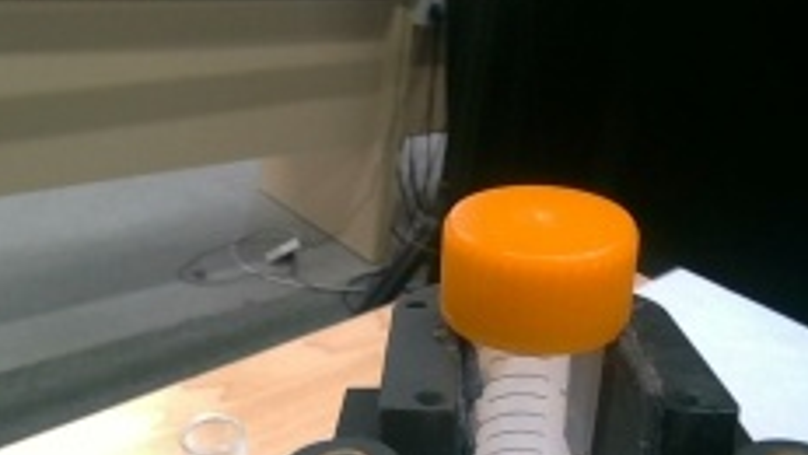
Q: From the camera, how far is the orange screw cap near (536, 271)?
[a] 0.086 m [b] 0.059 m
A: a
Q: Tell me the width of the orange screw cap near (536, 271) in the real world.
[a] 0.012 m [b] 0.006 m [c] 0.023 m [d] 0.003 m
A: c
